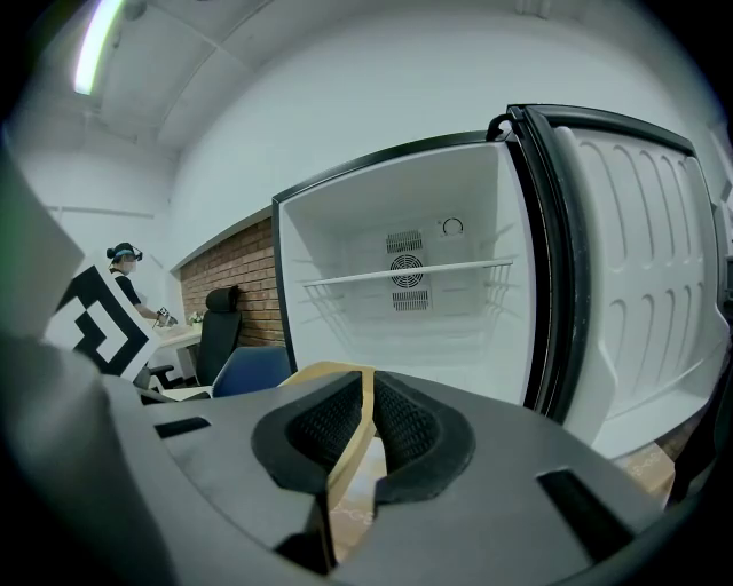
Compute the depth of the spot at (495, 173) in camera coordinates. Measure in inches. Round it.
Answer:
approximately 7 inches
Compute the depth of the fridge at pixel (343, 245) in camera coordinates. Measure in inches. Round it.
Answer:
approximately 19 inches
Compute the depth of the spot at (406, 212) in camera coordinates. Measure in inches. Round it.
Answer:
approximately 15 inches
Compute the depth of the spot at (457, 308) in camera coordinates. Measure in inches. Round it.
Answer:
approximately 16 inches
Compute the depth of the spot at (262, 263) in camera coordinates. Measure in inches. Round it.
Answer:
approximately 37 inches
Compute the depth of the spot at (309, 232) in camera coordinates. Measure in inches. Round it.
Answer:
approximately 14 inches
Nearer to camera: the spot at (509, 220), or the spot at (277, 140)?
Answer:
the spot at (509, 220)
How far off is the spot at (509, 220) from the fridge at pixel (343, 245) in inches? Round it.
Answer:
approximately 16 inches
